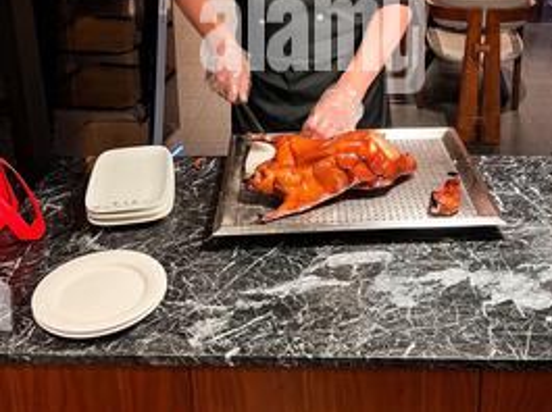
(1) Please tell me the depth of the metal carving tray at pixel (361, 202) as seen from the camera. (Unit: feet)
Solution: 6.3
(2) How far does the camera sit from pixel (330, 304)? (Unit: feet)
Solution: 5.7
(3) Which is farther away in this picture, the square white dish at pixel (132, 184) or the white ceramic plate at pixel (98, 294)?
Solution: square white dish
(4) Out of pixel (23, 346) and pixel (361, 198), which one is the farther away?
Solution: pixel (361, 198)
(5) Based on this photo, what's the distance between the white ceramic plate at pixel (98, 294) and the square white dish at pixel (132, 184)? (Unit: feet)
Solution: 1.0
(6) Could you estimate how far pixel (521, 367) is from the camera? (Unit: feet)
Solution: 5.3
